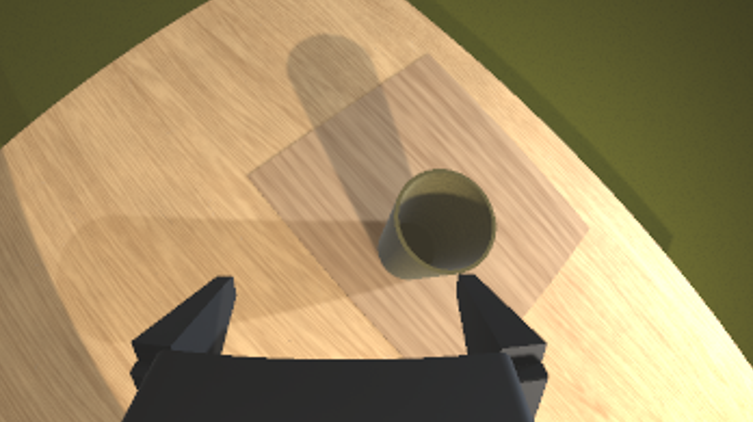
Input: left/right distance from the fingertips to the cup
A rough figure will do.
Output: 7 cm to the right
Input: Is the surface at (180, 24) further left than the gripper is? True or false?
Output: true
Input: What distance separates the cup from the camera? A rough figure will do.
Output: 37 cm
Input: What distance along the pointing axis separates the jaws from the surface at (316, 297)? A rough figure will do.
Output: 16 cm
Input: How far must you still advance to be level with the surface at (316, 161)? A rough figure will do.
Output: 24 cm
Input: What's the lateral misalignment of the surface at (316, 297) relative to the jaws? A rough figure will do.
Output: 3 cm to the left
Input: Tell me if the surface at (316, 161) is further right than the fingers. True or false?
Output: false
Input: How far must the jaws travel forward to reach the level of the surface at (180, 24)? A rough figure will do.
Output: 32 cm
